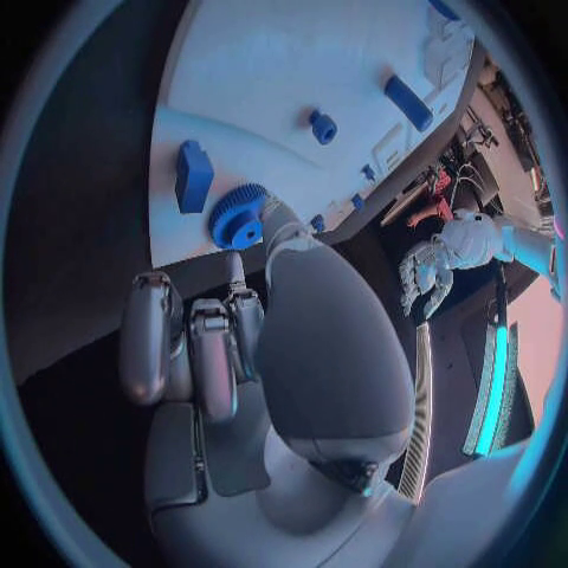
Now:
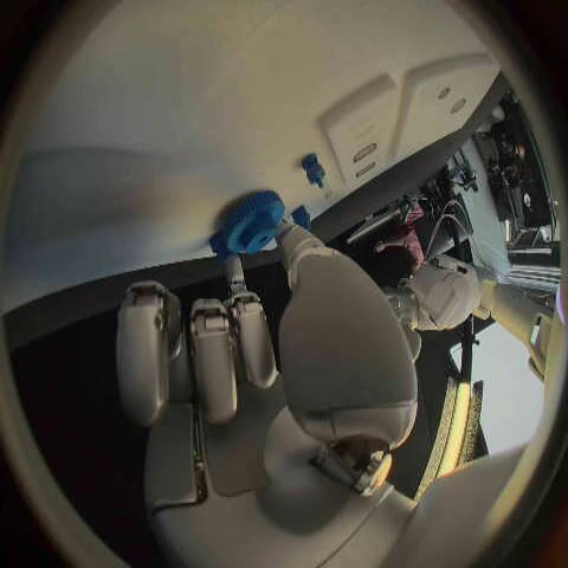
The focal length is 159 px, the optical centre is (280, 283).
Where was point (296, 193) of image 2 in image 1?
[356, 186]
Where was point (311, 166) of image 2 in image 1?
[367, 171]
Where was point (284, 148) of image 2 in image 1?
[357, 166]
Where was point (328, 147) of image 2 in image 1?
[374, 160]
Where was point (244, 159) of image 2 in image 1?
[342, 173]
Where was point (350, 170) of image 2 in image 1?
[385, 167]
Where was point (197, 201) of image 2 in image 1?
[319, 195]
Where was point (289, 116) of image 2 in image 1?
[361, 153]
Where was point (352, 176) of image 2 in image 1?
[385, 170]
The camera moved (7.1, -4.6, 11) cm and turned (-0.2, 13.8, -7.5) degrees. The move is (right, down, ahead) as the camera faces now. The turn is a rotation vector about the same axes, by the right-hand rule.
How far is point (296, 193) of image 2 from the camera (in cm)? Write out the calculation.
Same point in image 1: (356, 186)
Lens distortion: too large to triangulate
Depth ≈ 15.2 cm
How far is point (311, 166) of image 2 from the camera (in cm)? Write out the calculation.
Same point in image 1: (367, 171)
Lens distortion: too large to triangulate
Depth ≈ 10.6 cm
